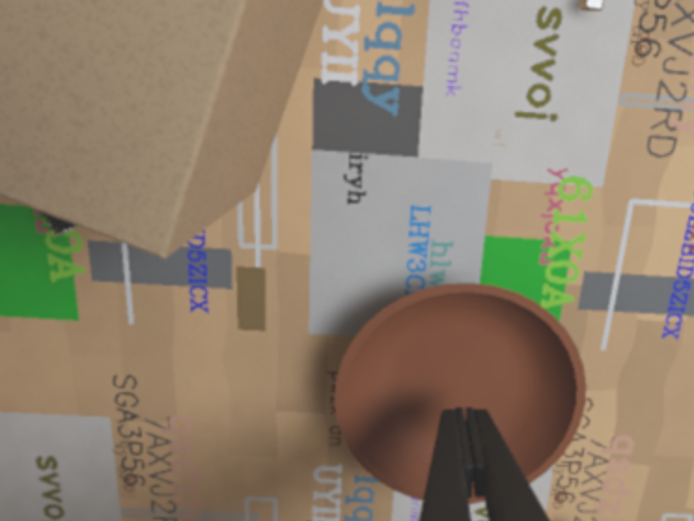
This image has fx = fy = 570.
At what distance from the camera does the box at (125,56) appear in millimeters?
About 95 mm

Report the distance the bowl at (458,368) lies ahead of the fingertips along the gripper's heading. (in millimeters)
About 20 mm

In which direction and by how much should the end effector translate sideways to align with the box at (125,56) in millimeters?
64 mm to the left

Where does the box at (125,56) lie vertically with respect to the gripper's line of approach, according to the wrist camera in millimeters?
104 mm up

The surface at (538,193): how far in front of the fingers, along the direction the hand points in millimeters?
About 26 mm

